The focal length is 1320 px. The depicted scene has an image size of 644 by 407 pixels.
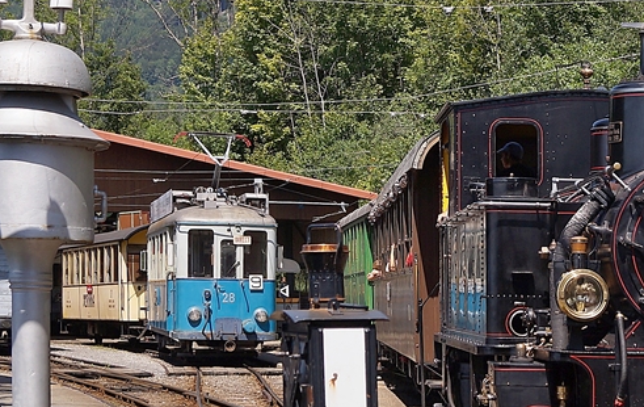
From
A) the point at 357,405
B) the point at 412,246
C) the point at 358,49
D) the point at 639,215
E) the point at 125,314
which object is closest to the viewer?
the point at 357,405

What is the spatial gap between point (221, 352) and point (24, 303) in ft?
68.9

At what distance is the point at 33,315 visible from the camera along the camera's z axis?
21.0 ft

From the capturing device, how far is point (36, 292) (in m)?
6.49

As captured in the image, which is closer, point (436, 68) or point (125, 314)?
point (125, 314)

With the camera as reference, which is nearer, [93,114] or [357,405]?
[357,405]

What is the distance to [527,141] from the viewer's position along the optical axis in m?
11.0

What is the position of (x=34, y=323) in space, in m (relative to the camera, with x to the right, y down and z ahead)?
(-1.33, 0.56, 6.40)

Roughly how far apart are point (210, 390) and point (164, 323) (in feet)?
17.4

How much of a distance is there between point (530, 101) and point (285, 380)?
4972mm

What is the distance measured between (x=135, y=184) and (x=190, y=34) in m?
22.4

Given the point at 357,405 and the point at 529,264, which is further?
the point at 529,264

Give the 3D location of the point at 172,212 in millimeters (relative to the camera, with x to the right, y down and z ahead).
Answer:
(-2797, 159, 25545)

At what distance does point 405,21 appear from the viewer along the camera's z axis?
156 ft

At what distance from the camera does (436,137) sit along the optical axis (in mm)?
12406

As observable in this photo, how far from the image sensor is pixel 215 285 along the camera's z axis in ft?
81.7

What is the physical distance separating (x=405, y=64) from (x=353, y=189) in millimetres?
13581

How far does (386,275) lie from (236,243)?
852cm

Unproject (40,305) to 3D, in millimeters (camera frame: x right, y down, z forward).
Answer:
(-1316, 479, 6448)

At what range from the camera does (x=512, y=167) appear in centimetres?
1109

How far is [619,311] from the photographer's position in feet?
28.2

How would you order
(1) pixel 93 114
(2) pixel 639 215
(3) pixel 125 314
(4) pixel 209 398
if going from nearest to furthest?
(2) pixel 639 215 → (4) pixel 209 398 → (3) pixel 125 314 → (1) pixel 93 114

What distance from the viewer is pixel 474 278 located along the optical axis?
33.6 ft
